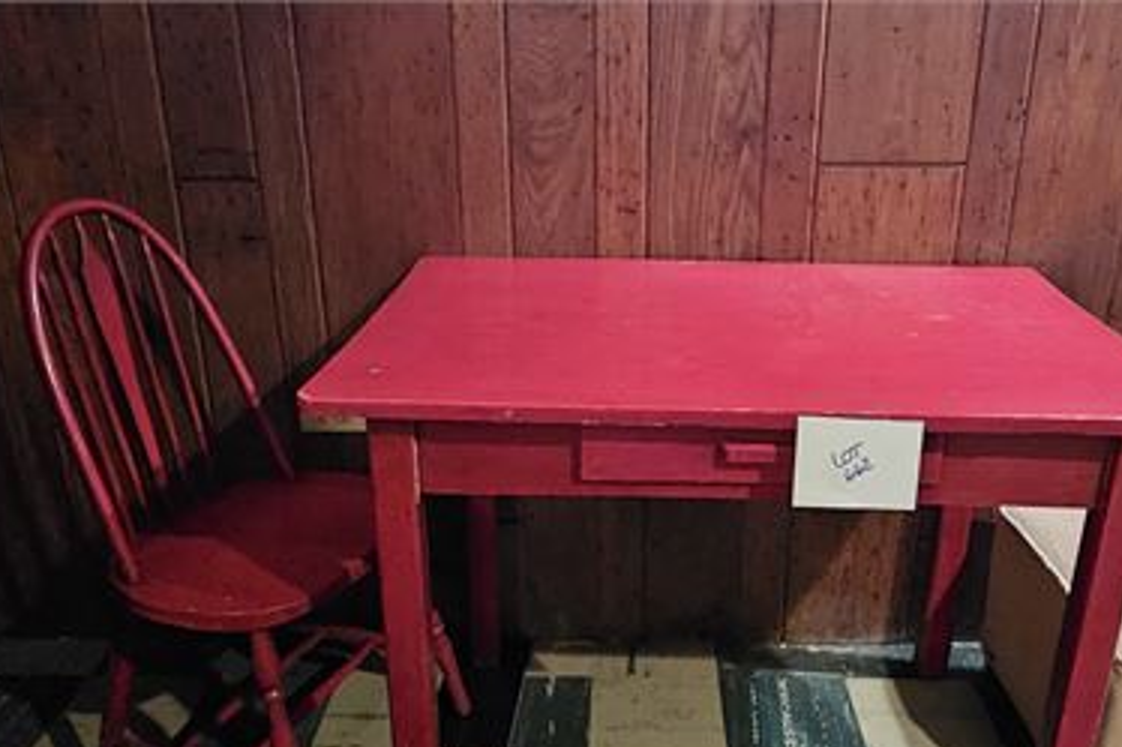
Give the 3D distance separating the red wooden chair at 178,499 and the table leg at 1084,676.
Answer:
4.1 ft
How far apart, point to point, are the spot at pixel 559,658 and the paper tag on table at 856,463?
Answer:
3.2 ft
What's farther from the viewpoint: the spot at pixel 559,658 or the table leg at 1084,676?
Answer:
The spot at pixel 559,658
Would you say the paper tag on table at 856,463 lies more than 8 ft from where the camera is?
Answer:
No
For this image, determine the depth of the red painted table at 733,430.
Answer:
5.1 ft
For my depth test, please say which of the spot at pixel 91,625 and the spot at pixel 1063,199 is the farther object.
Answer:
The spot at pixel 91,625
